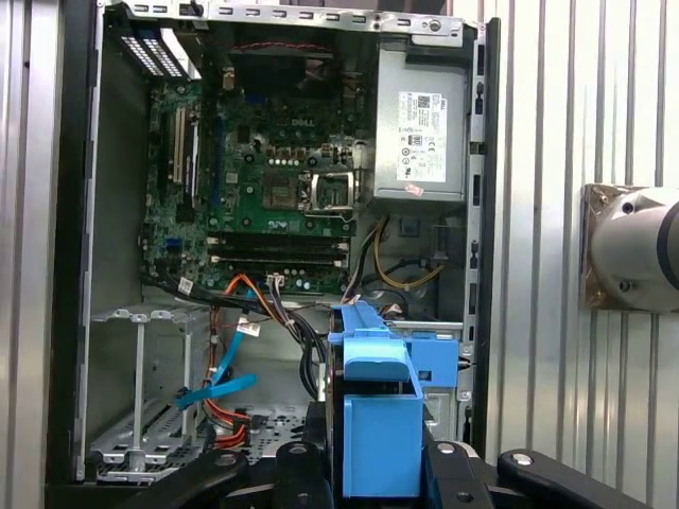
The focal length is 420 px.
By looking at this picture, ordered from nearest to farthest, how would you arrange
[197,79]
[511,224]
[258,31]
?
[258,31]
[197,79]
[511,224]

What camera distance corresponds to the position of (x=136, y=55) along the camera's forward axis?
0.434 metres

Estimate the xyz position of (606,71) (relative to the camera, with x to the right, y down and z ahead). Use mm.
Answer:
(348, -243, 537)

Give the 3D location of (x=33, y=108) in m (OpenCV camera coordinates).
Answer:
(-0.370, -0.184, 0.508)

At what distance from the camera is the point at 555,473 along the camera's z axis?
10.3 cm

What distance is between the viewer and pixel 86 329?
0.342 metres

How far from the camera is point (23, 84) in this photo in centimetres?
50.8

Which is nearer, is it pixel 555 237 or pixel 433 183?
pixel 433 183

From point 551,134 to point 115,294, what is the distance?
0.544 meters

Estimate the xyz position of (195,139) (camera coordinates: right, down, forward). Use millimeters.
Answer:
(-143, -122, 425)

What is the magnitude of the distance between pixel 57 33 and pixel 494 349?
26.30 inches

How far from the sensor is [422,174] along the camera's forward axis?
363 millimetres

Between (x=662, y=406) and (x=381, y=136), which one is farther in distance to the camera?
(x=662, y=406)

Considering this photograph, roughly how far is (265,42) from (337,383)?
0.328 m

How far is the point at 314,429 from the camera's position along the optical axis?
0.129 metres

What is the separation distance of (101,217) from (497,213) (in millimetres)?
443

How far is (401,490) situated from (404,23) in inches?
14.07

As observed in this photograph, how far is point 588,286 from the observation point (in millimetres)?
523

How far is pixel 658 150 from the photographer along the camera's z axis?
0.538 metres

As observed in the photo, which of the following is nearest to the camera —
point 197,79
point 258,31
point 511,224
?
point 258,31

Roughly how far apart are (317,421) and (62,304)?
0.960ft

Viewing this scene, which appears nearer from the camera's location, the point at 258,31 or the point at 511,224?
the point at 258,31

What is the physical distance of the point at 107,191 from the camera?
0.395 metres
